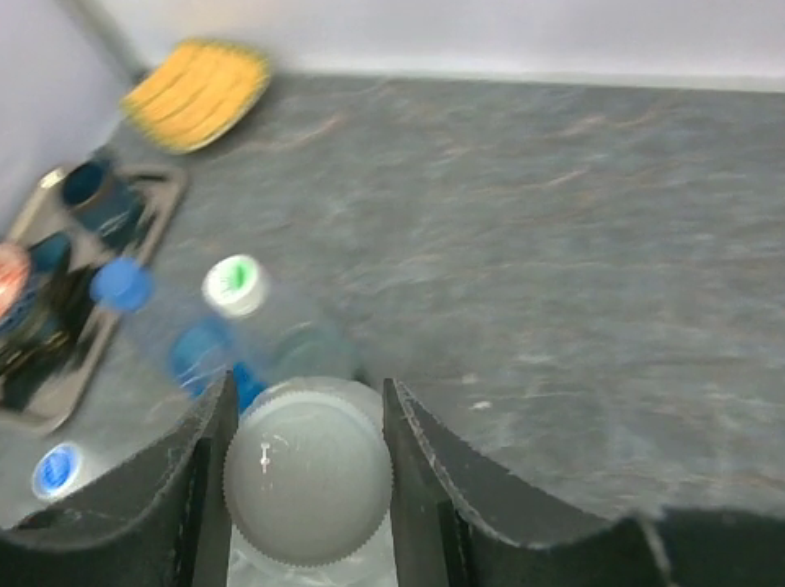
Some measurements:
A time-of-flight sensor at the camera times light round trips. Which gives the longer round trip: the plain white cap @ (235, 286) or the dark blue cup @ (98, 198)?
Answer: The dark blue cup
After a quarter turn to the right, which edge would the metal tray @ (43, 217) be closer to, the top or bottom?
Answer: Top
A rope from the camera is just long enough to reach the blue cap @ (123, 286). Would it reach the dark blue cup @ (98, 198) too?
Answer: No
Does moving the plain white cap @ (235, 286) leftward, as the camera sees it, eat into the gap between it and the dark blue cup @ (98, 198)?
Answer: Yes
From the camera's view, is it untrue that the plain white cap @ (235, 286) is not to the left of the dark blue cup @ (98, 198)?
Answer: No
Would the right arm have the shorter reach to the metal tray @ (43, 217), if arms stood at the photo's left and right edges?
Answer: No
